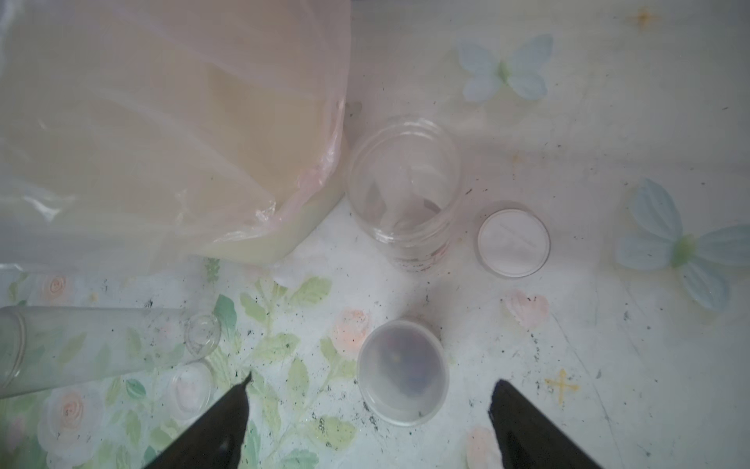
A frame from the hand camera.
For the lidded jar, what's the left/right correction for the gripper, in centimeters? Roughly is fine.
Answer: right 2 centimetres
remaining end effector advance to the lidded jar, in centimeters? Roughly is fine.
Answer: approx. 5 centimetres
